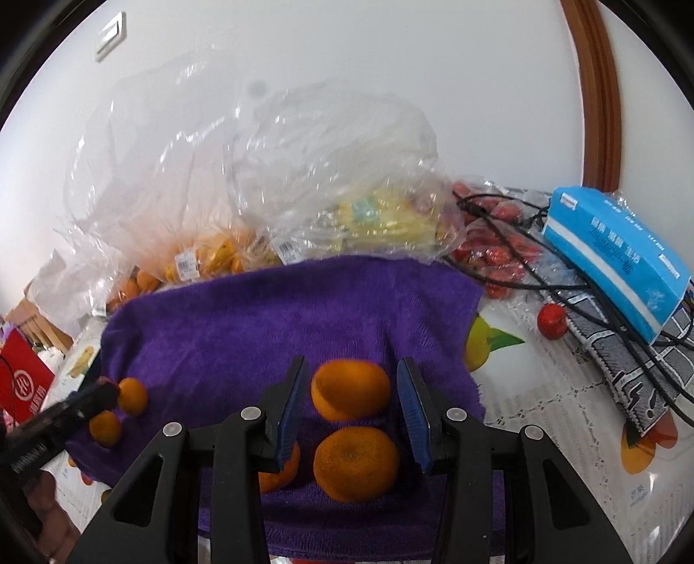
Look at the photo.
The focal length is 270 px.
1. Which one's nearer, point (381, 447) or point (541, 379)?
point (381, 447)
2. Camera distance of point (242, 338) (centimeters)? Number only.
21.9
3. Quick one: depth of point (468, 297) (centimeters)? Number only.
18.8
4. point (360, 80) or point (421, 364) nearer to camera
point (421, 364)
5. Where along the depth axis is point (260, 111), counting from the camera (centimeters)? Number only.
9.4
